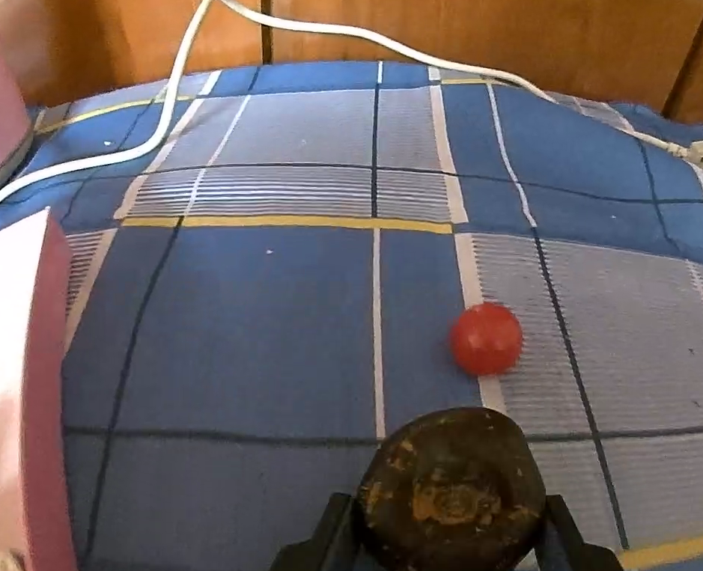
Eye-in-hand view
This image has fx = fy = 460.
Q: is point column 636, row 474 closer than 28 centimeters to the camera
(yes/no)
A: Yes
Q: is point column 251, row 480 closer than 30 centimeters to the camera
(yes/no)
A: Yes
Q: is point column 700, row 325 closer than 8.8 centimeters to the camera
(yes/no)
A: No
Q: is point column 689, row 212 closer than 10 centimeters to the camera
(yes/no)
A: No
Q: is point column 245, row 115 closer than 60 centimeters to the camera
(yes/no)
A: Yes
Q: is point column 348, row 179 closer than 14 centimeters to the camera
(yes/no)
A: No
